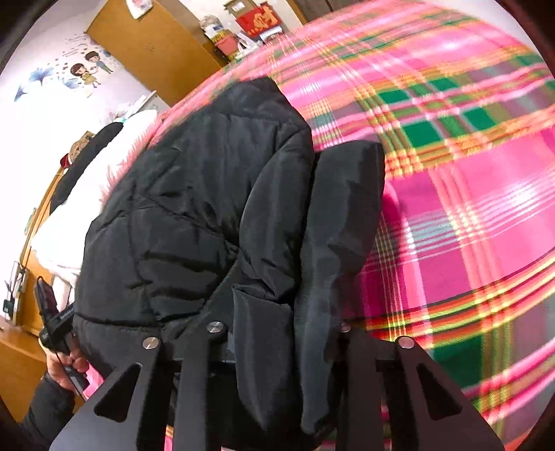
[request] What depth would a depth sensor at the camera report for the surface at (372, 195)?
1: 0.114 m 2: 0.020 m 3: 0.063 m 4: 0.035 m
[reply] 1: 0.114 m
[request] The surface at (393, 71) is further than the surface at (384, 331) by how much?
1: 0.044 m 2: 0.181 m 3: 0.090 m
[reply] 3: 0.090 m
[request] What is the depth value of the surface at (353, 171)?
1: 0.114 m 2: 0.069 m
[reply] 1: 0.114 m
[request] If you stretched a string from the surface at (353, 171) straight to the surface at (374, 88), how long would it be?
1: 0.408 m 2: 0.196 m 3: 0.283 m 4: 0.136 m
[reply] 2: 0.196 m
[request] quick check: the surface at (179, 88) or the surface at (109, 133) closer to cam?
1: the surface at (109, 133) 2: the surface at (179, 88)
[reply] 1: the surface at (109, 133)
